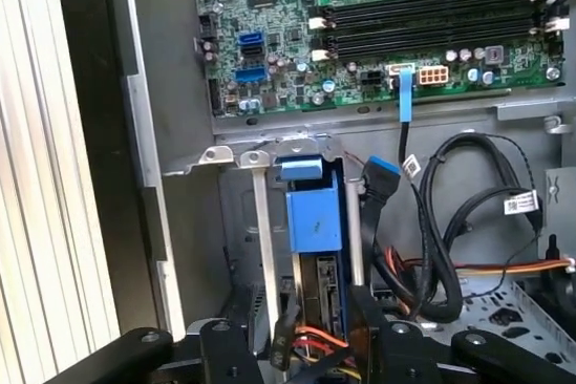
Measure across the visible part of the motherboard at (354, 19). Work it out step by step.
True span ≈ 24.0 cm
Endpoints: (199, 22), (565, 15)
Apparent span = √((565 − 199)² + (22 − 15)²) = 366 px
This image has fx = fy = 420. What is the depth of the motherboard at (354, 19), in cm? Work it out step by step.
Distance from the camera = focal length × true span ÷ apparent span = 420 × 24.0 ÷ 366 = 27.5 cm
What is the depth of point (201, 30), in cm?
30.3
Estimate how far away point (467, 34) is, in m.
0.28
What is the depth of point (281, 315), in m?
0.19
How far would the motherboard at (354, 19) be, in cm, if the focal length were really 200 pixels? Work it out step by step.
Distance from the camera = focal length × true span ÷ apparent span = 200 × 24.0 ÷ 366 = 13.1 cm
